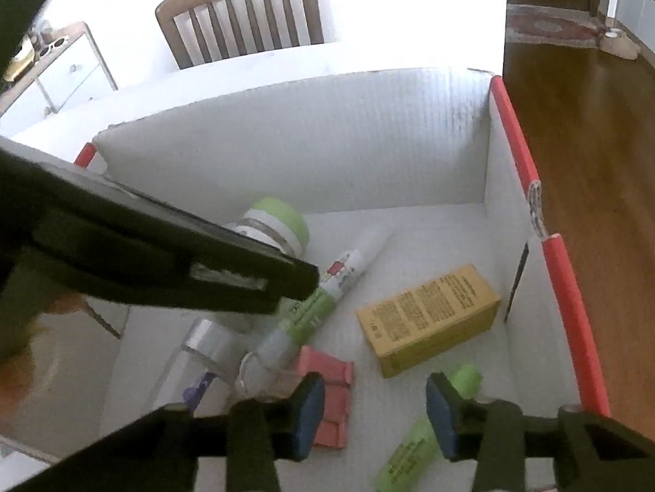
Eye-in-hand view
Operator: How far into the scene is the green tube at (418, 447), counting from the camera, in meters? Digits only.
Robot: 0.196
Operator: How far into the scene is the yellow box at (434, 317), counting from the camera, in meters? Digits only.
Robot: 0.210
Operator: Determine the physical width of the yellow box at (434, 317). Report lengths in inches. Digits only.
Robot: 1.5
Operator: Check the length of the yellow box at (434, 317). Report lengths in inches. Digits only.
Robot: 2.8
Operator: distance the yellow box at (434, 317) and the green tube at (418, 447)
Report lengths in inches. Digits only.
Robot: 2.6
